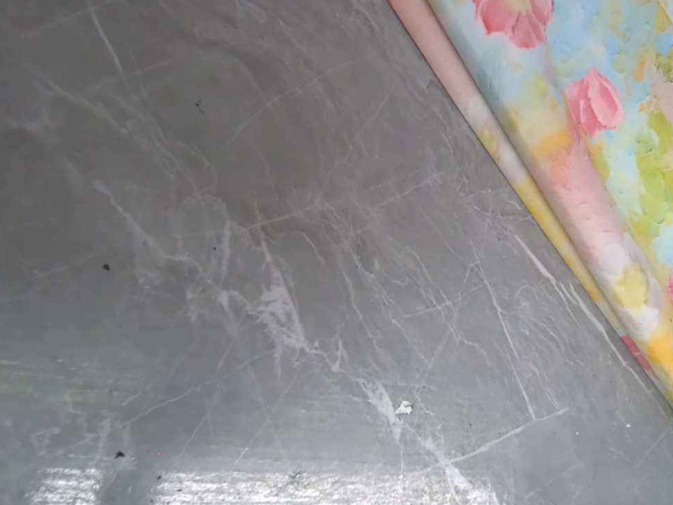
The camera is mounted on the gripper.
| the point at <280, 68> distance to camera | 19 cm |
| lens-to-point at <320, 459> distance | 19 cm |
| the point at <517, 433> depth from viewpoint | 21 cm |
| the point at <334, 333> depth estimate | 19 cm |
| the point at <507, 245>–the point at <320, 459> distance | 12 cm |
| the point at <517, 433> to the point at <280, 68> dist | 18 cm |
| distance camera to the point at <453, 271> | 20 cm |
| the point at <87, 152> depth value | 18 cm |
